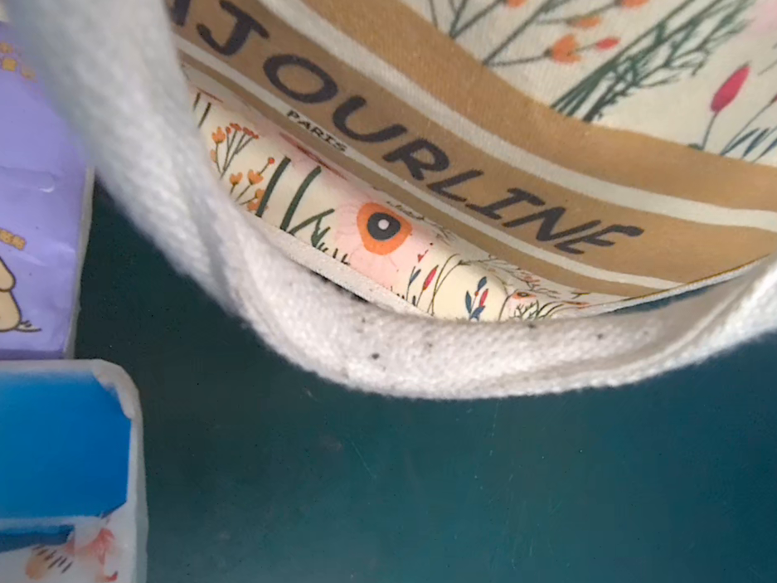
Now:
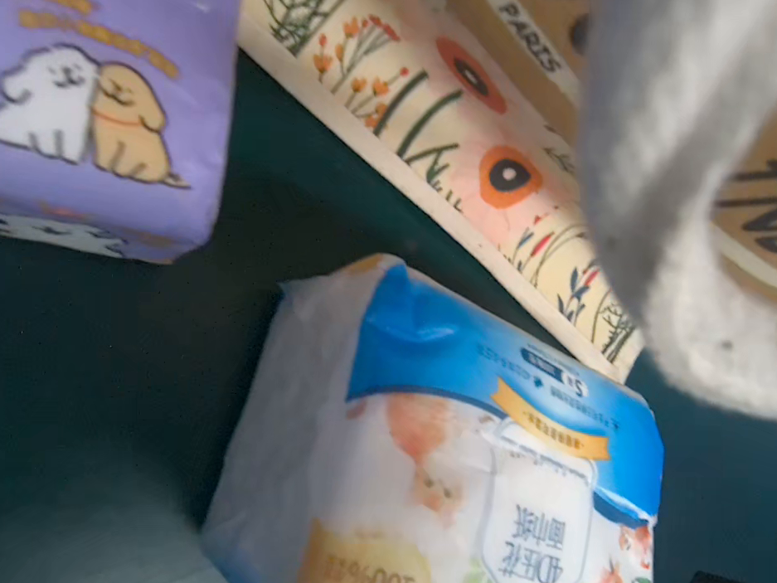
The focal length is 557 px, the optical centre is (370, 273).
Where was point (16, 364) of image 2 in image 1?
out of view
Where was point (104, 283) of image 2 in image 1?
hidden
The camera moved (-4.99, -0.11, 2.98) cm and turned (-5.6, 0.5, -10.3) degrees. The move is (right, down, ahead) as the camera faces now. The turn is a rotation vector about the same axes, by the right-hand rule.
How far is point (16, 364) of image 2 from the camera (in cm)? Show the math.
Match in image 1: out of view, so can't triangulate
Estimated depth ≈ 15.0 cm
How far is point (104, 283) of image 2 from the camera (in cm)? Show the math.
Match in image 1: hidden, so can't triangulate
Estimated depth ≈ 16.2 cm
